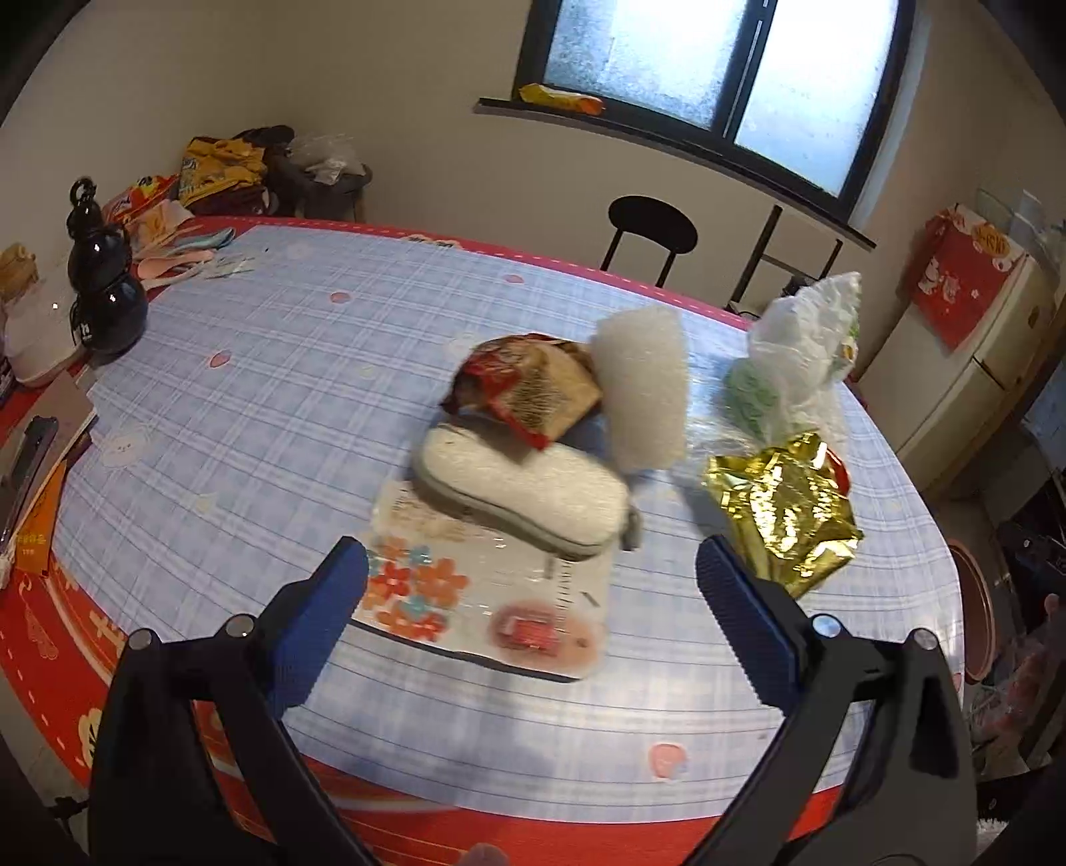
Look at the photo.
- white plastic bag position in the image: column 799, row 354
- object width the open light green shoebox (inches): No open light green shoebox visible.
- flat flowered packet (x, y): column 494, row 599
